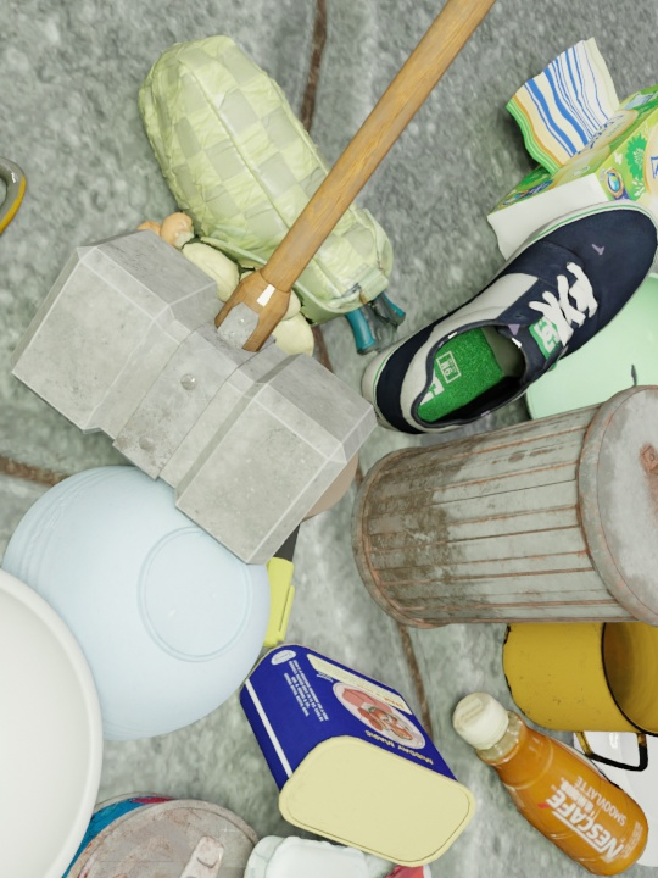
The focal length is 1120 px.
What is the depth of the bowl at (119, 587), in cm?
58.1
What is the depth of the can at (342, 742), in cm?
62.0
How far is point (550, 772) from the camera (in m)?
0.71
